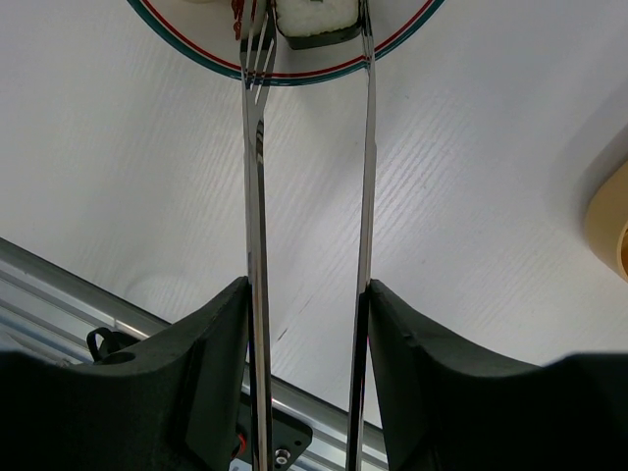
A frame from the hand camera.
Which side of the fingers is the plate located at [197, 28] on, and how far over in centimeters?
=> 6.2 centimeters left.
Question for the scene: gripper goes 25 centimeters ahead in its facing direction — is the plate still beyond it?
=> No.
